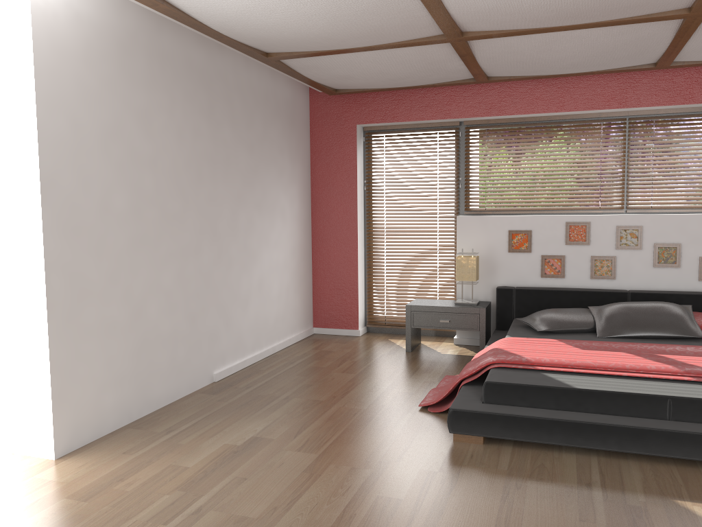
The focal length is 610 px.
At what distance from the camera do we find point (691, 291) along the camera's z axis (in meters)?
5.03

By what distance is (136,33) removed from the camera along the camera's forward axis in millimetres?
3646

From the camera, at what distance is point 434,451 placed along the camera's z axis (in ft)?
10.4

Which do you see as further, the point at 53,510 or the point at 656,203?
the point at 656,203

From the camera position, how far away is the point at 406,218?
6.05 metres

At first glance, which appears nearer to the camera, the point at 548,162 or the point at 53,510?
the point at 53,510

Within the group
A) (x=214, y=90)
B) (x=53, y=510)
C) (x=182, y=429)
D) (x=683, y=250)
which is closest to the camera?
(x=53, y=510)

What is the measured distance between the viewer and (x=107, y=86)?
342 centimetres

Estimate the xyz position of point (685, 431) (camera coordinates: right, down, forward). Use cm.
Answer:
(160, 80, 291)

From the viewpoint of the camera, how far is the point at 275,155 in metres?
5.43

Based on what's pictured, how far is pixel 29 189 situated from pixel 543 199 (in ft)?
14.2

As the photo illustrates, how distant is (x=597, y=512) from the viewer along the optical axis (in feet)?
8.25

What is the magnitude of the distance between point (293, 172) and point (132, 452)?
324 cm

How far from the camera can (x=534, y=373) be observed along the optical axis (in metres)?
3.50

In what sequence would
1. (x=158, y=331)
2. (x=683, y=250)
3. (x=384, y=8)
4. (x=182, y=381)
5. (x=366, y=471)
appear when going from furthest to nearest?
(x=683, y=250), (x=182, y=381), (x=158, y=331), (x=384, y=8), (x=366, y=471)

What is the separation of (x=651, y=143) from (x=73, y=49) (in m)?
4.57

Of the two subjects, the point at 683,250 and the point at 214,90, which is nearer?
the point at 214,90

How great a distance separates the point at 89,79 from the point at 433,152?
11.3ft

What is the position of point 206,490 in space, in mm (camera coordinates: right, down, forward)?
(-652, 1027, 2747)

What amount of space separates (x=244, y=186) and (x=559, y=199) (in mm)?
2862

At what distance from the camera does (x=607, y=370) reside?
346 cm

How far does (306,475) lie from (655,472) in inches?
65.2

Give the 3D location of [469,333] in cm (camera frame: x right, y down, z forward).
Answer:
(111, 66, 567)
